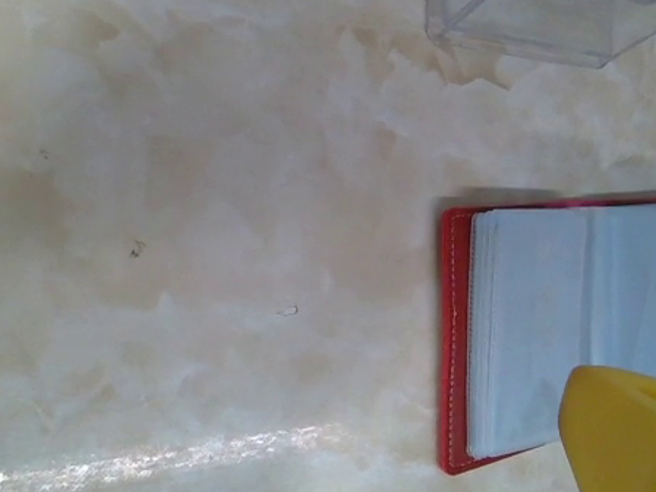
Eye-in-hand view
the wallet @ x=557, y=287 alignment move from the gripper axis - 11.8 cm right and 7.1 cm down
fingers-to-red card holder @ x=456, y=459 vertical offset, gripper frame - 12.2 cm down
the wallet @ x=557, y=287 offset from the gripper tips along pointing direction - 12.5 cm
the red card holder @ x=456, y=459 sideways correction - 7.2 cm right
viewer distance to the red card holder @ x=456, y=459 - 22.2 cm
